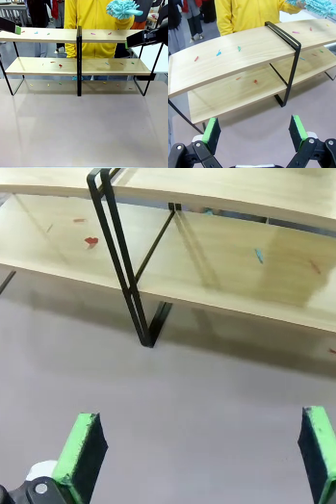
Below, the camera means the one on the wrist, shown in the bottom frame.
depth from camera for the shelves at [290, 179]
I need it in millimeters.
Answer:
336 mm
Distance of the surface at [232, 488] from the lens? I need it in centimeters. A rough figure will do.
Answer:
49 cm
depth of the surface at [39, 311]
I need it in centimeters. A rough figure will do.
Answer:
72 cm
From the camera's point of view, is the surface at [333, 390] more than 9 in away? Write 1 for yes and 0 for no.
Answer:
1
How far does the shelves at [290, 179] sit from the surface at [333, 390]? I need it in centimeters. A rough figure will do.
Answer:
38 cm
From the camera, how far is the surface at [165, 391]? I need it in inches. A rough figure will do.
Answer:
23 in
